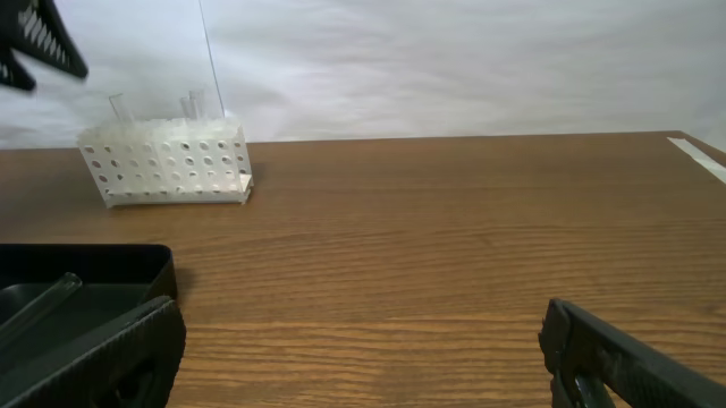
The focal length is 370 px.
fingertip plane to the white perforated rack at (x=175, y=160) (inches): 12.3
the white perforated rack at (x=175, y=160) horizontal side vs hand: left
